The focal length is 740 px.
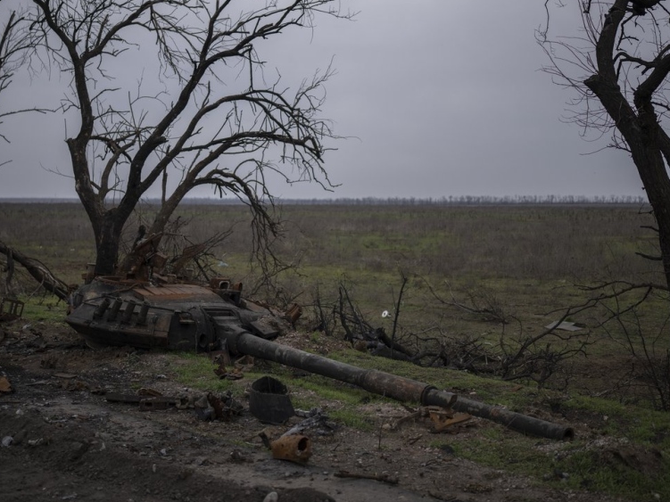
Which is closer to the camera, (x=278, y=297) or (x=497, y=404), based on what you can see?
(x=497, y=404)

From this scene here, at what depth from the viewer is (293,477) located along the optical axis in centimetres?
528

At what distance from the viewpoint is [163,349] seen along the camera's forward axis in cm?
936

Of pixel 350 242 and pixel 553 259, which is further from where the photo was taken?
pixel 350 242

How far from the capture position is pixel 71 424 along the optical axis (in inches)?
251

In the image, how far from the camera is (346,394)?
8.04 metres

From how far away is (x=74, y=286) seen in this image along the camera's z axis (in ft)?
41.8

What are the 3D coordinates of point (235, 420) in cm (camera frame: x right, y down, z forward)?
(-93, 158, 688)

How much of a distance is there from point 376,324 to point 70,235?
26.5 metres

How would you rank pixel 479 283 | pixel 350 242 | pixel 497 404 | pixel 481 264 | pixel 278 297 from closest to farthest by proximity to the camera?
pixel 497 404 < pixel 278 297 < pixel 479 283 < pixel 481 264 < pixel 350 242

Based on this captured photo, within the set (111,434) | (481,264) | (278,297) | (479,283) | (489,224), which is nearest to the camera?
(111,434)

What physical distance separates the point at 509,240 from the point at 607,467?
29612 millimetres

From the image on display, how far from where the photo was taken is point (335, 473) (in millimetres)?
5392

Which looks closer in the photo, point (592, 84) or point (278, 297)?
point (592, 84)

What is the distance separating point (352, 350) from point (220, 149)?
14.8 ft

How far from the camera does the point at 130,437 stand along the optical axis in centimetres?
612

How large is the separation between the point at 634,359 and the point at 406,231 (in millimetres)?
28666

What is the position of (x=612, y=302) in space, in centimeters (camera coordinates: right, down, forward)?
(699, 131, 1901)

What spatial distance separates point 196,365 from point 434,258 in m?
20.1

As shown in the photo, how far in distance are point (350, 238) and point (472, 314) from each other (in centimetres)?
2054

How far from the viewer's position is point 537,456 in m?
5.79

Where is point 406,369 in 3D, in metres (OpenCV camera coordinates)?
(0.90, 1.51, 9.46)

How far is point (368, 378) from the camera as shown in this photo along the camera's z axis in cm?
763
